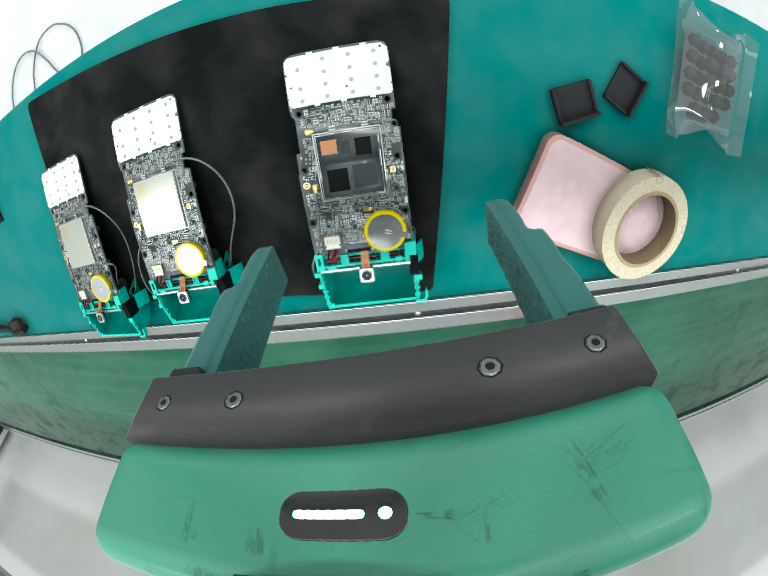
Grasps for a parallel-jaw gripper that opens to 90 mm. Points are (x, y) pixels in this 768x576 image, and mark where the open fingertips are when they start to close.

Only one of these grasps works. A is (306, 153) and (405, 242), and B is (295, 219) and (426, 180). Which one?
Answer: B

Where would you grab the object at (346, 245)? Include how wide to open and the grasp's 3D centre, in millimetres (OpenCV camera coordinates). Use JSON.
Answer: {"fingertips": [[289, 195], [424, 171]], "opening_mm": 84, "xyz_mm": [-17, -64, 206]}

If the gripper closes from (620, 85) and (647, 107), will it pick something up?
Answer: Yes

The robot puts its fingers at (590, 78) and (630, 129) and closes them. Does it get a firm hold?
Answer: No

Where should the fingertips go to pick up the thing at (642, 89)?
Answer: [[604, 62], [643, 112]]

